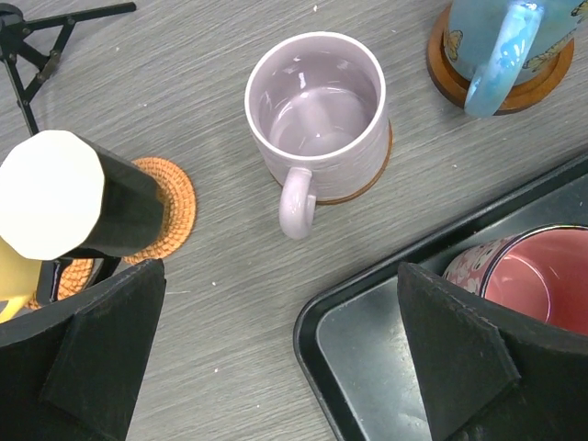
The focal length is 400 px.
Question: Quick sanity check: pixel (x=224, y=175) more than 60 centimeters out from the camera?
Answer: no

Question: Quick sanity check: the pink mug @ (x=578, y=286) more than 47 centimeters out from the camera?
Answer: no

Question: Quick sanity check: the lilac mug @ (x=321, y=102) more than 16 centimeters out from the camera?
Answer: yes

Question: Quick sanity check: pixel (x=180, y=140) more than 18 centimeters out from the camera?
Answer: yes

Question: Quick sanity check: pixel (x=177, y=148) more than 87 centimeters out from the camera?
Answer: no

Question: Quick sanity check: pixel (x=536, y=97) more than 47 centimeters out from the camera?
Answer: no

